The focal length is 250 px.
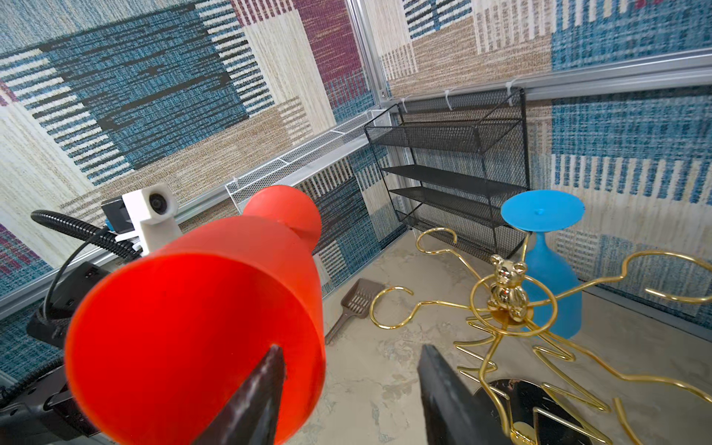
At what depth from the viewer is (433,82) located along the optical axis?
0.589 metres

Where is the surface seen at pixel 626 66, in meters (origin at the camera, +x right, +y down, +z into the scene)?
(0.337, -0.177, 0.308)

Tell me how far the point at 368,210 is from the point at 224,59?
538 mm

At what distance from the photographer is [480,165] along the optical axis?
0.609 m

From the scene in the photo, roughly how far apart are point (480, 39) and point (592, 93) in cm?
21.3

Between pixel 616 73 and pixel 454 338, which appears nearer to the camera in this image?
pixel 616 73

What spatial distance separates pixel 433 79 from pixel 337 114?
0.865ft

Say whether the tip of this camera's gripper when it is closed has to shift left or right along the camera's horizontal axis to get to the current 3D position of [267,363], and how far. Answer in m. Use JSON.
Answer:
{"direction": "left", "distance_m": 0.027}

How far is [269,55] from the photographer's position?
58.4 cm

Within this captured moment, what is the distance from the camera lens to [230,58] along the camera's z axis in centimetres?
54.8

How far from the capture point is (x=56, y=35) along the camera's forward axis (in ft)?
1.369

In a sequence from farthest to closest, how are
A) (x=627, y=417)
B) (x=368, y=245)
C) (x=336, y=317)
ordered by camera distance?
(x=368, y=245)
(x=336, y=317)
(x=627, y=417)

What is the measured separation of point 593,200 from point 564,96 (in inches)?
8.10

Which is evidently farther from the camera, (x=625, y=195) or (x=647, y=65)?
(x=625, y=195)

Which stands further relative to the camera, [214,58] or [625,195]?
[214,58]

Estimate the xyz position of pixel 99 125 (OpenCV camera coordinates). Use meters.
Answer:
(-0.473, -0.166, 0.470)

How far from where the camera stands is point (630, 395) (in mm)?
362

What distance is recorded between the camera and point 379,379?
50.8 centimetres

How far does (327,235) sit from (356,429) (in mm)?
461

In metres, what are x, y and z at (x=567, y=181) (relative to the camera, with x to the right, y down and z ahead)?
(0.408, -0.068, 0.474)

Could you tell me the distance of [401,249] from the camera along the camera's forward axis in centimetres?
80.4

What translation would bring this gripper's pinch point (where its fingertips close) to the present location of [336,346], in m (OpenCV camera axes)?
(-0.037, 0.237, 0.511)

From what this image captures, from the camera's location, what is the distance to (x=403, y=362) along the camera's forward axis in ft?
1.697

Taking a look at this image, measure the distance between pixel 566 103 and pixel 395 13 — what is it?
1.306ft

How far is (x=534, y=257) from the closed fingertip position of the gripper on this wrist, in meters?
0.311

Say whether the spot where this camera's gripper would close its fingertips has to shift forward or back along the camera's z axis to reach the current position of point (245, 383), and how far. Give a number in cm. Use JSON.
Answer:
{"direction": "back", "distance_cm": 2.1}

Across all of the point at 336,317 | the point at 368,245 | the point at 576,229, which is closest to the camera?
the point at 576,229
